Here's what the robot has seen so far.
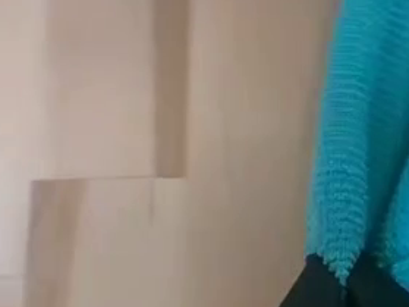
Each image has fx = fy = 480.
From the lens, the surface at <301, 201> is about 106 millimetres away.
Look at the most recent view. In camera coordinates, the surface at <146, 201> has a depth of 118 millimetres.
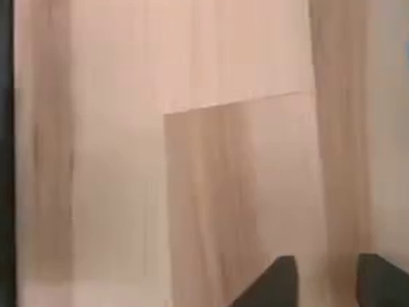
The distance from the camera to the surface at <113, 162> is 153 millimetres.
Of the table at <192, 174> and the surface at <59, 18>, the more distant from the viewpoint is the surface at <59, 18>.
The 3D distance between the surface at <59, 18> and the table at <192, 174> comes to 69 millimetres.
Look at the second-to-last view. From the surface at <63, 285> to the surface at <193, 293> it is 34 millimetres.
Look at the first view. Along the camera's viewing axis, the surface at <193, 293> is 110 millimetres out.
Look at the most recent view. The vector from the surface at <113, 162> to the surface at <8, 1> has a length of 67 millimetres.
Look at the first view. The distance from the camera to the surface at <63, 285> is 121 millimetres.
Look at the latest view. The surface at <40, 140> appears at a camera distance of 168 millimetres.
